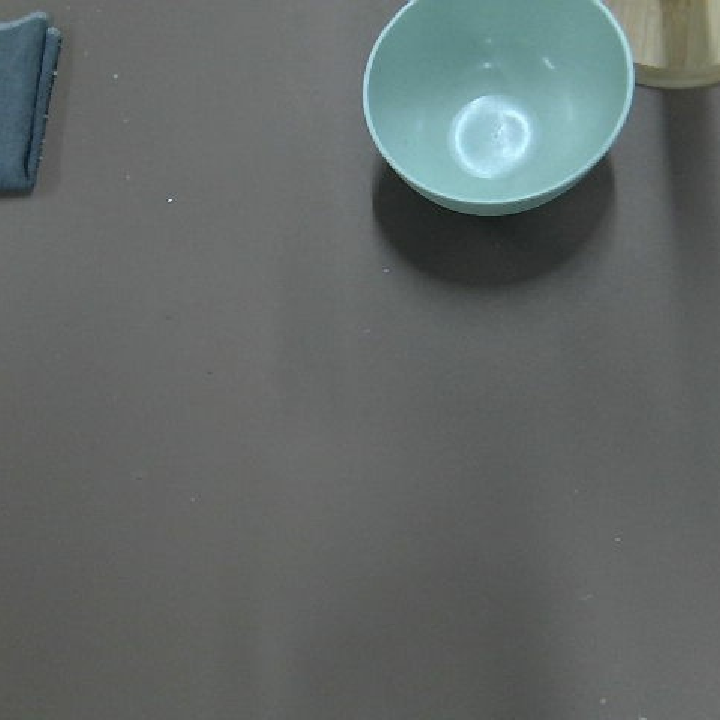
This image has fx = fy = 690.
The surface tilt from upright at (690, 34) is 89°.
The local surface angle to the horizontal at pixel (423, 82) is 51°.
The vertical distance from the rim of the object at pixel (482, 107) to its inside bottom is 4.9 centimeters.
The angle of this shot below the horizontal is 73°.
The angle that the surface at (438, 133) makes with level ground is 33°.
